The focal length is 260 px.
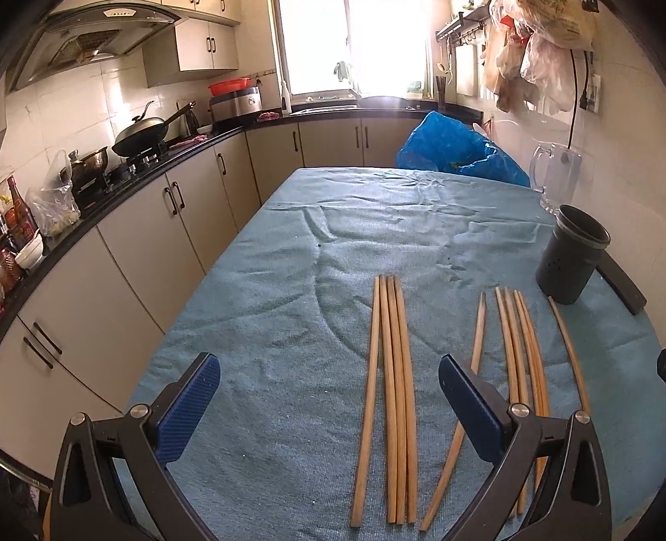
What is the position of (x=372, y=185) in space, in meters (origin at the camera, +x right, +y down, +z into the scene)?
(0.079, -0.171, 0.498)

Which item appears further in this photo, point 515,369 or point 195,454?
point 515,369

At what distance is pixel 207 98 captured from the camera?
1.590 metres

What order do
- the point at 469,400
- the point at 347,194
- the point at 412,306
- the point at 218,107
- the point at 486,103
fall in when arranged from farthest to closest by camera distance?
the point at 218,107, the point at 486,103, the point at 347,194, the point at 412,306, the point at 469,400

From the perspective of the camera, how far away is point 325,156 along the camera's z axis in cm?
146.1

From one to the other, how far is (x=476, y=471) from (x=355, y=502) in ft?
0.288

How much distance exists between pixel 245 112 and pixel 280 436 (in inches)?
65.27

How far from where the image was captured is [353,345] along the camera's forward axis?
0.724 ft

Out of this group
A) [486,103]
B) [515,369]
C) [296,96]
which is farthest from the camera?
[296,96]

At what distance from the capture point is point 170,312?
92.5 cm

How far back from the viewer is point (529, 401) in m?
0.150

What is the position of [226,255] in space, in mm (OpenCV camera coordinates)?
(-149, -22, 342)

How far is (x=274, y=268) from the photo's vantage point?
1.022 feet

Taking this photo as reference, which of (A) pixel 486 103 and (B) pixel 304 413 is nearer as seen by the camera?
(B) pixel 304 413

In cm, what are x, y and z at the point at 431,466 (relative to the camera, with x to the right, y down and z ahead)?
(6.9, 13.5, 13.1)

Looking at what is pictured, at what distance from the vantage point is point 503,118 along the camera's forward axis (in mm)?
863

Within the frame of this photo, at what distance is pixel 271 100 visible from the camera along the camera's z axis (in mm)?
1693

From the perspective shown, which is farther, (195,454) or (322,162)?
(322,162)

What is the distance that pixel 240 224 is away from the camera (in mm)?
1506

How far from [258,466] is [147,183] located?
3.305 feet

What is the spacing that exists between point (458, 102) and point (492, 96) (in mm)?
747

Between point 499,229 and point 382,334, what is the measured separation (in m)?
0.288

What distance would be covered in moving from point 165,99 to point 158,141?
2.212 ft
